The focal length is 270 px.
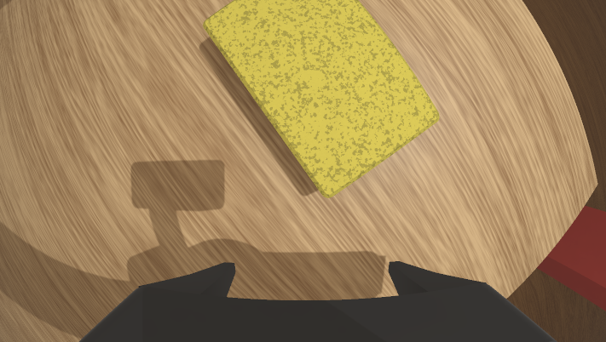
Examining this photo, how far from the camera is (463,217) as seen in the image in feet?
0.514

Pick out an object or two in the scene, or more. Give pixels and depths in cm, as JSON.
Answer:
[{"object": "sponge", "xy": [322, 75], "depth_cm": 11.6}]

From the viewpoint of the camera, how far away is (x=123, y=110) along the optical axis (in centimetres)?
15.0

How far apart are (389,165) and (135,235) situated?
177 millimetres

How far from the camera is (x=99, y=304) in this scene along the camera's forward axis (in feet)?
0.553

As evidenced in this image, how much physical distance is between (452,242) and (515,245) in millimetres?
67

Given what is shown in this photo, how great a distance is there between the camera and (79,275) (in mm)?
166

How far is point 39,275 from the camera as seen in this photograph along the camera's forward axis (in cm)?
16.8

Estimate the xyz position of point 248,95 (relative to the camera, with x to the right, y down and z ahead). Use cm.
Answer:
(-3.2, -4.4, 14.9)

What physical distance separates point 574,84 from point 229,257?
1842 mm

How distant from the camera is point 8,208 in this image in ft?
0.528

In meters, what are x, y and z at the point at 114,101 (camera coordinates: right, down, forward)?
(-0.131, -0.049, 0.150)

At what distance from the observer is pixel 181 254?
0.161 metres

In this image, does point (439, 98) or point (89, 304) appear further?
point (89, 304)

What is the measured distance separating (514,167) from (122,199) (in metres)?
0.283

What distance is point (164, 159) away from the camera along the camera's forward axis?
15.4 cm

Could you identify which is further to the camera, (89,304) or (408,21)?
(89,304)
